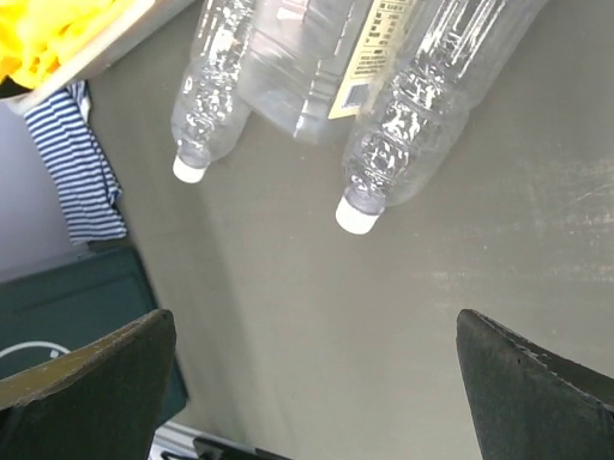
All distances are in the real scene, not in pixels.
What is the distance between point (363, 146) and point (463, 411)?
0.236 metres

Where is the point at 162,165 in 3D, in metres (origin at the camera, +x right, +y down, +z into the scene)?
(-0.169, -0.075, 0.564)

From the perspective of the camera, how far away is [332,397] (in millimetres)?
484

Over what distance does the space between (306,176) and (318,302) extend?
0.124 meters

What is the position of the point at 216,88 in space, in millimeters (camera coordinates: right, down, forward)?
(-74, -116, 395)

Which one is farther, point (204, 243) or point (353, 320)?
point (204, 243)

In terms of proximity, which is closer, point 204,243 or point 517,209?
point 517,209

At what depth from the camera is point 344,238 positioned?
41.1cm

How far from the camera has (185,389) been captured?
2.290 feet

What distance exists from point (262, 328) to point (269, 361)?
41mm

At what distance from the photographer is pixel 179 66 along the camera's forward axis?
48.9cm

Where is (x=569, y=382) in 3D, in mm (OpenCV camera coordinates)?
(50, 29, 85)

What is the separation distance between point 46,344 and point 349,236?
1.296ft

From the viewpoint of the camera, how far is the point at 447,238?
34.4 centimetres

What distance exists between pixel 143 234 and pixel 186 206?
123 millimetres

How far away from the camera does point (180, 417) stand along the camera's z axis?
0.744 meters

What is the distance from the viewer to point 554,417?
3.27 inches

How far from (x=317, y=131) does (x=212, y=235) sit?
264 mm

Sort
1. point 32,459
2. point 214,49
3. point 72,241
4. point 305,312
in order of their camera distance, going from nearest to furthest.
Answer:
point 32,459, point 214,49, point 305,312, point 72,241

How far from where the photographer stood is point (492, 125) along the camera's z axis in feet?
0.988

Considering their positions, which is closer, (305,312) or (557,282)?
(557,282)

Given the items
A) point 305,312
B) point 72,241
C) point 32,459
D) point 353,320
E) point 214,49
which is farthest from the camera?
point 72,241

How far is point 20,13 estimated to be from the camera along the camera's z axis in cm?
36.9
